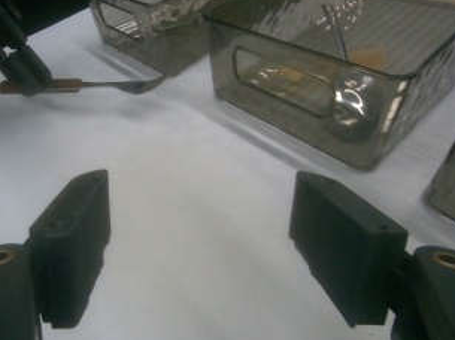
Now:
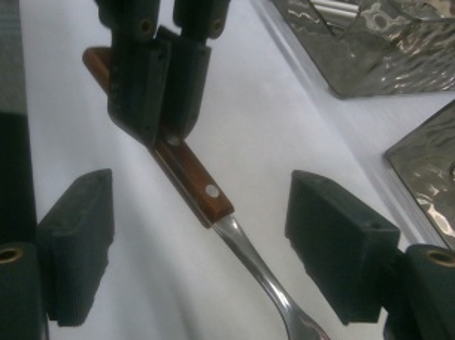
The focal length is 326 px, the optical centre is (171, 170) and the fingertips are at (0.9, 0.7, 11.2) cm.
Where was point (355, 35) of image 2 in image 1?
[147, 36]
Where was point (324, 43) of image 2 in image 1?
[142, 49]
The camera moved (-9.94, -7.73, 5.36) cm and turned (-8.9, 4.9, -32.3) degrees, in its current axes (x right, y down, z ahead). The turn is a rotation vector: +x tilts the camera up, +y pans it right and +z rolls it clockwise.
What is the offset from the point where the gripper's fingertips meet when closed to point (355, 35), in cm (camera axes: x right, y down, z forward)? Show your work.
Same point in image 1: (147, 36)
Lens distortion: small
Corrected for the turn = (147, 36) rotated by (8.9, -4.9, 32.3) degrees = (214, -24)
Parallax in x = 214 - 355 = -141 px
Pixels from centre = 214 - 171 = 43 px
Depth = (focal length * move right - pixels from centre * move ahead) / parallax = (326 * (-9.94) - 43 * 5.36) / (-141) = (-3240.44 - 230.48) / (-141) = -3470.92 / (-141) = 24.6 cm
Right of the camera ~ 14.1 cm
Down from the camera ~ -10.3 cm
From the fingertips = (right, down, depth) - fingertips = (14.1, -10.3, 24.6) - (0.9, 0.7, 11.2) = (13.2, -11.0, 13.4) cm
Between the fingers? no
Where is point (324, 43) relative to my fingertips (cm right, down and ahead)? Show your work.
Same point in image 1: (142, 49)
Lens distortion: small
Corrected for the turn = (142, 49) rotated by (8.9, -4.9, 32.3) degrees = (201, -15)
Parallax in x = 201 - 324 = -123 px
Pixels from centre = 201 - 171 = 30 px
Depth = (focal length * move right - pixels from centre * move ahead) / parallax = (326 * (-9.94) - 30 * 5.36) / (-123) = (-3240.44 - 160.8) / (-123) = -3401.24 / (-123) = 27.7 cm
Right of the camera ~ 13.1 cm
Down from the camera ~ -10.8 cm
From the fingertips = (right, down, depth) - fingertips = (13.1, -10.8, 27.7) - (0.9, 0.7, 11.2) = (12.2, -11.5, 16.5) cm
Between the fingers? no
